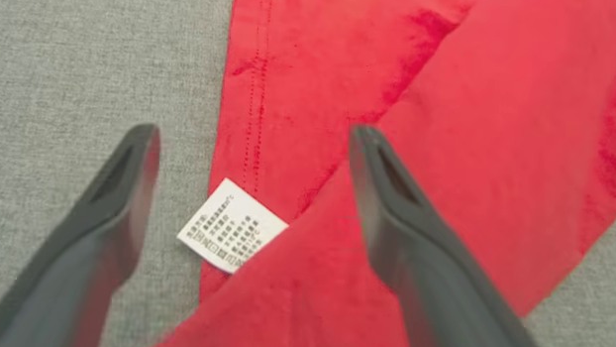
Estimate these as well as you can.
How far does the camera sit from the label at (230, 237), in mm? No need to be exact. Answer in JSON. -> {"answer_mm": 158}
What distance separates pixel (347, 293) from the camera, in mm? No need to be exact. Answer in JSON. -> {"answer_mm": 147}
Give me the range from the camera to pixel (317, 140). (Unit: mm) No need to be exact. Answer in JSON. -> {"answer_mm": 187}
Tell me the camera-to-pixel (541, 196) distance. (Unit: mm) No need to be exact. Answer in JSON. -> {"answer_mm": 182}
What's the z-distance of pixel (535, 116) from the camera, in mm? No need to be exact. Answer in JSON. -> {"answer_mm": 195}
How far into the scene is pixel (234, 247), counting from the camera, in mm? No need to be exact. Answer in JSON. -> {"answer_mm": 157}
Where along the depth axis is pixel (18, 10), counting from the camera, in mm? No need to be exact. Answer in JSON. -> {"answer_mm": 194}
